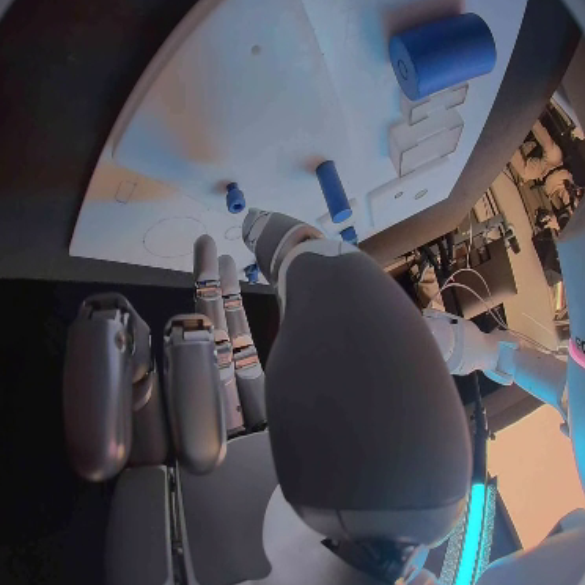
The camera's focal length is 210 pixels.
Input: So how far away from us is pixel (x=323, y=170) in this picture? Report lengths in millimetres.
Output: about 160 mm
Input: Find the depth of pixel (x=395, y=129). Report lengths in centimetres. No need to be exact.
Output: about 15 cm
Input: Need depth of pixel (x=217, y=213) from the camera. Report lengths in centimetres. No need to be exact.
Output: about 18 cm
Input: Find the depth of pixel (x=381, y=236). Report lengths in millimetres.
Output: about 425 mm
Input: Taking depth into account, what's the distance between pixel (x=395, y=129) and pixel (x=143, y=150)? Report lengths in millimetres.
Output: about 186 mm
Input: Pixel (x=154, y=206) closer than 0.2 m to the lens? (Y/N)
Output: Y
